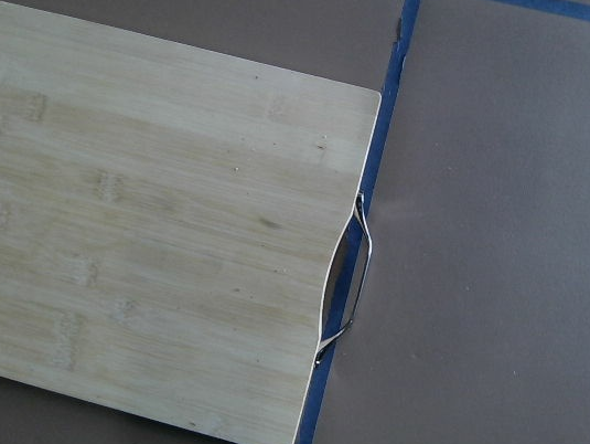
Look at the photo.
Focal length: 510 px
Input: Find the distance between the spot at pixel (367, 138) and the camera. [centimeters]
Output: Approx. 33.6 cm
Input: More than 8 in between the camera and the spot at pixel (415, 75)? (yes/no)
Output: Yes
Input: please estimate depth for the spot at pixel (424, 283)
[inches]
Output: Approx. 13.4 in
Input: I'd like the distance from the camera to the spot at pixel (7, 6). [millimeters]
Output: Approx. 363 mm
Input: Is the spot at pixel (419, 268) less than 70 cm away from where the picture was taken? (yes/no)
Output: Yes
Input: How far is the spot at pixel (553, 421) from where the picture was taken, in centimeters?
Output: Approx. 33.1 cm
